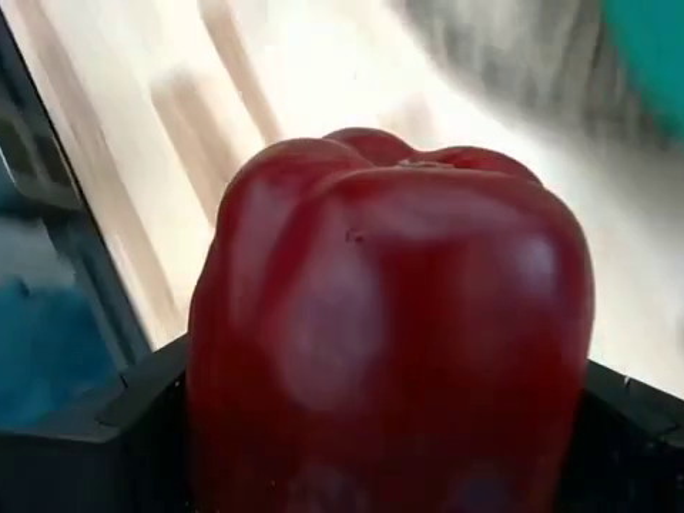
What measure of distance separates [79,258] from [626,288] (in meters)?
0.27

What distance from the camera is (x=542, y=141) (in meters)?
0.23

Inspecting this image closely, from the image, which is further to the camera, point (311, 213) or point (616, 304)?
point (616, 304)

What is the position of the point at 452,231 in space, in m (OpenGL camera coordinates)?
(0.014, 0.003, -0.058)

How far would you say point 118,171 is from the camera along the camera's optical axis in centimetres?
24.0

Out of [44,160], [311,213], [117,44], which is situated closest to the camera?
[311,213]

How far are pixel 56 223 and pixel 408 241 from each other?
22.7 cm

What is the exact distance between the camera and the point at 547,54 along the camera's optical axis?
233 millimetres

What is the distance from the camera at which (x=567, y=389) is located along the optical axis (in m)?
0.06

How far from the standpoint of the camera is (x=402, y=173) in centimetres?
6.5

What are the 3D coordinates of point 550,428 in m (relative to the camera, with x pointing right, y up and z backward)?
(0.028, -0.023, -0.064)

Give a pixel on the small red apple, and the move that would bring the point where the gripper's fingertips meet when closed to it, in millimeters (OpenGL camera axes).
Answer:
(389, 321), offset (1, 11, 53)

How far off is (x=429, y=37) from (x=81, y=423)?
237mm

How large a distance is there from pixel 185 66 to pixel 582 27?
20.2 cm

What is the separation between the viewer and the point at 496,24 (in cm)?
23.5

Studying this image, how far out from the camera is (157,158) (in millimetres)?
240

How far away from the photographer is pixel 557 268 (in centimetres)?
5.9

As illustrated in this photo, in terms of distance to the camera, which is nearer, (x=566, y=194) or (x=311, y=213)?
(x=311, y=213)
